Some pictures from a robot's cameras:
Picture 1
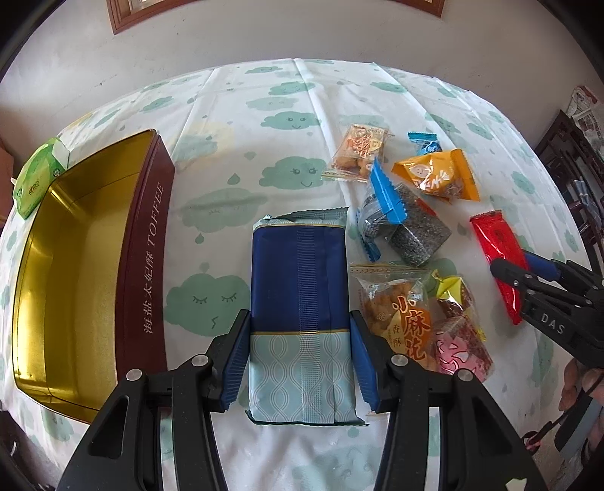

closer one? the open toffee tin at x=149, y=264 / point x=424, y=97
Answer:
That's the open toffee tin at x=149, y=264.
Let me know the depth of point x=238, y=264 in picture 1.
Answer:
Estimated at 16.0 centimeters.
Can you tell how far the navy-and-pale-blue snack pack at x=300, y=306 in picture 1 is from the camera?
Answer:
Approximately 11.3 centimeters.
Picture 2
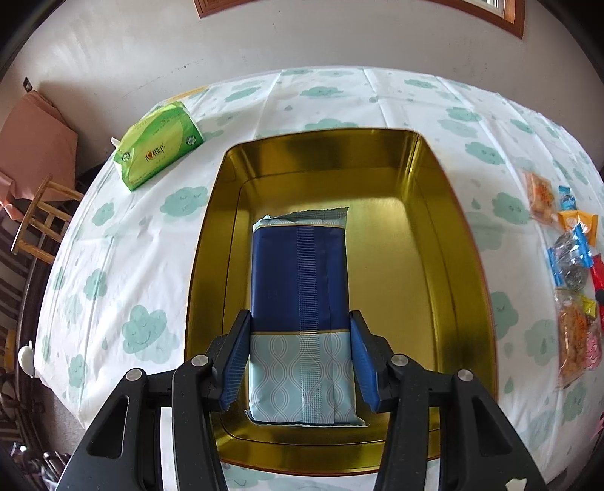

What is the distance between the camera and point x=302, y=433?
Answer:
It's about 12.6 centimeters away.
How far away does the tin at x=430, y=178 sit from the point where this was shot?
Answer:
Depth: 16.4 centimeters.
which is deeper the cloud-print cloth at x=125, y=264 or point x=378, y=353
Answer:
The cloud-print cloth at x=125, y=264 is further away.
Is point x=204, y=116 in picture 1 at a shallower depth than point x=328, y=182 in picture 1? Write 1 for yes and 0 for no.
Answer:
0
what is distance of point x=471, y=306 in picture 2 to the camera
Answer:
About 11.7 centimeters.
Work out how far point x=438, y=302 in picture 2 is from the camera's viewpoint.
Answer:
I'd estimate 15.2 centimeters.
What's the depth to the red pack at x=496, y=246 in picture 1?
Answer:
The depth is 15.7 centimeters.
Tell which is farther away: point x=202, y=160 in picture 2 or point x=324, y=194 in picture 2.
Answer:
Looks like point x=202, y=160 in picture 2.
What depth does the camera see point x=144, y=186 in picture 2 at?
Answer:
Roughly 26.9 centimeters.
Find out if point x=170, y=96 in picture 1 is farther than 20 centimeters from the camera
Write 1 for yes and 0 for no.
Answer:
1
